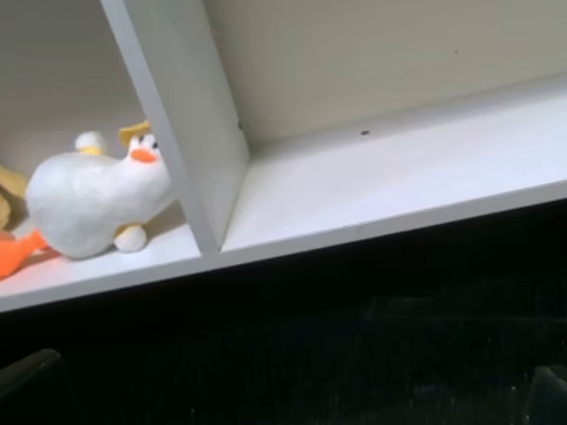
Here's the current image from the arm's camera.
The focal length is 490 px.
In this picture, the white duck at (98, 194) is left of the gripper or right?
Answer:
I'd say left.
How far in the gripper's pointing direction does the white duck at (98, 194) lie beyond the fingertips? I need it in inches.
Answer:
9 inches.
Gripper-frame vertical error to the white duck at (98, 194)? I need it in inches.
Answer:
It's 3 inches down in the gripper's frame.
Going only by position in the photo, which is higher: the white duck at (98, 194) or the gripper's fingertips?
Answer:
In the photo, the white duck at (98, 194) appears higher than the gripper's fingertips.
